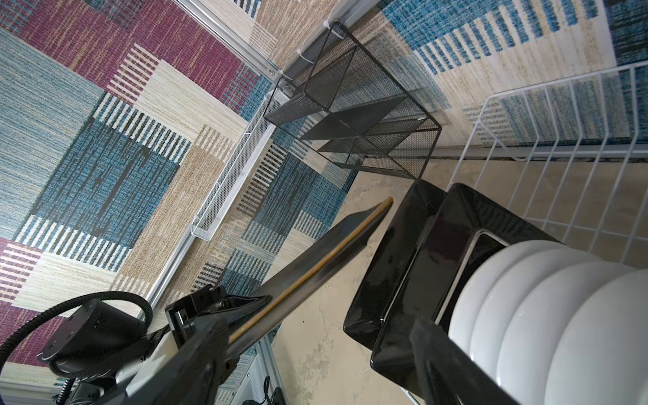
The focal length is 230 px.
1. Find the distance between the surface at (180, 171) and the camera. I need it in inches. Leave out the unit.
26.5
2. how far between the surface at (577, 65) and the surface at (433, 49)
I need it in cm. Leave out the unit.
18.3
